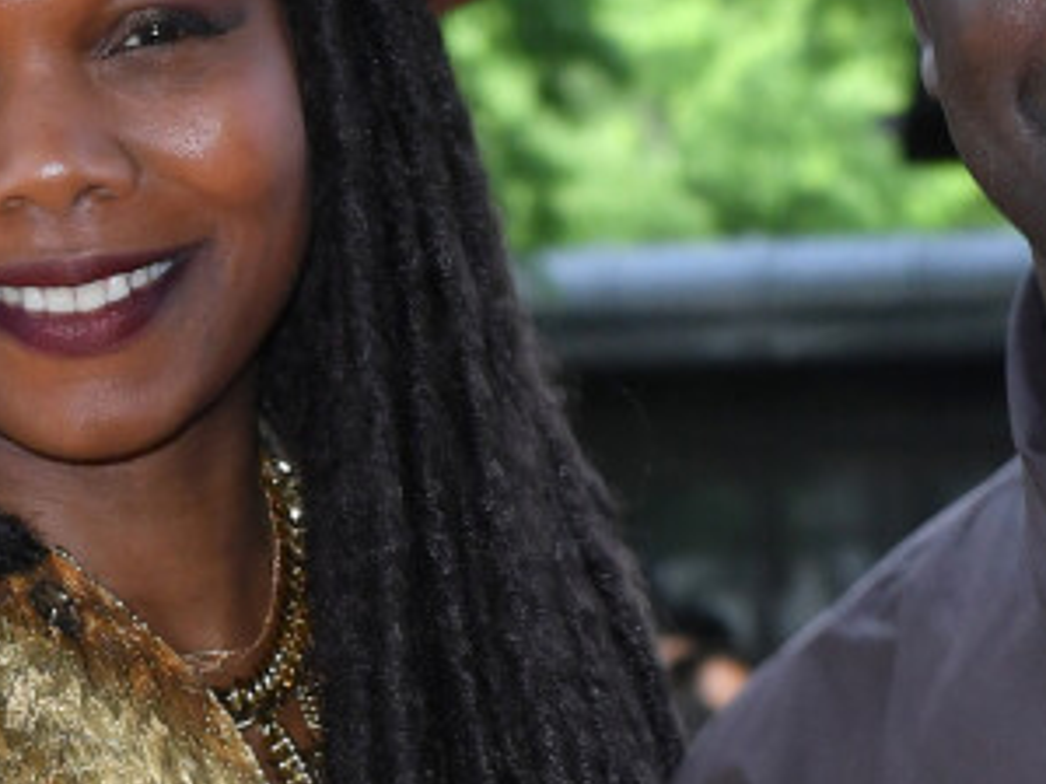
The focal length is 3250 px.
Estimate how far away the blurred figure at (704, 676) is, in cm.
759.0
